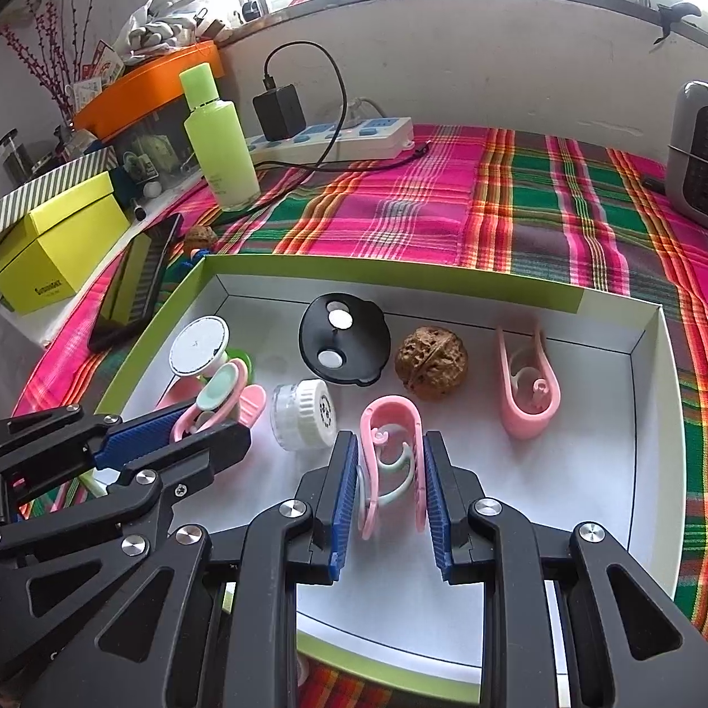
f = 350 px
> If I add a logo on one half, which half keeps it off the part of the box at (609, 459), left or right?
left
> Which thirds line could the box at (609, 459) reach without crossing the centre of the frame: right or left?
right
